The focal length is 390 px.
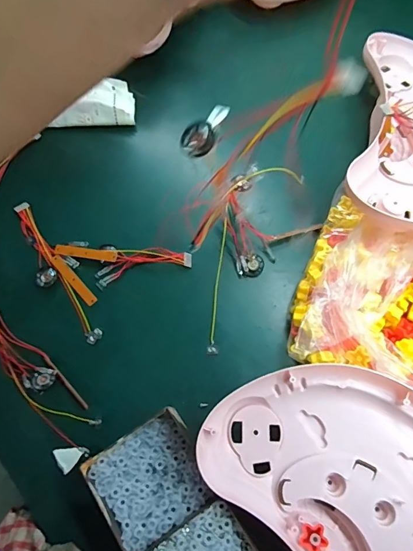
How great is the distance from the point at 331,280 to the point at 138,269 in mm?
234

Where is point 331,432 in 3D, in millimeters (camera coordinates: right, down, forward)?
(128, 162, 391)

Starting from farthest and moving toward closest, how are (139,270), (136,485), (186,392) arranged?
(139,270), (186,392), (136,485)

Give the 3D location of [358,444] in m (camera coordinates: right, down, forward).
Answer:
(0.155, 0.172, 0.386)

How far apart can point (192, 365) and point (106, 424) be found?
4.56 inches

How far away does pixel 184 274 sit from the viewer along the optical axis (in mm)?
491

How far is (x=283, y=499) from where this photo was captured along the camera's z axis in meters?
0.37

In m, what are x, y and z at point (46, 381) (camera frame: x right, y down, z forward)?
(-0.183, 0.122, 0.444)

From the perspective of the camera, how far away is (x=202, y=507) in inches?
14.62

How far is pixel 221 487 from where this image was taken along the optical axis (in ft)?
1.17

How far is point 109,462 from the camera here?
1.265ft

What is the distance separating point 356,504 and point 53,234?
473 millimetres

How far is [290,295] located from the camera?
48.0 centimetres

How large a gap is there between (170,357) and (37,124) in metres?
0.30

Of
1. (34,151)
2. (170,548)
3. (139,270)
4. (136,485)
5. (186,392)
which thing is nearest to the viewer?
(170,548)

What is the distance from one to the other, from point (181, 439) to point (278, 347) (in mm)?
151

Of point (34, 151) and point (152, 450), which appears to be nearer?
point (152, 450)

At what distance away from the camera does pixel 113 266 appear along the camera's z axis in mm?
493

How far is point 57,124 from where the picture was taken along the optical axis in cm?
57.0

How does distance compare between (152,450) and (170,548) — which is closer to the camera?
(170,548)

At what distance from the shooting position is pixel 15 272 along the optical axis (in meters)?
0.49

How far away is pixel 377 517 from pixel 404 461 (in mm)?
60

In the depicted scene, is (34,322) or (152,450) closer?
(152,450)
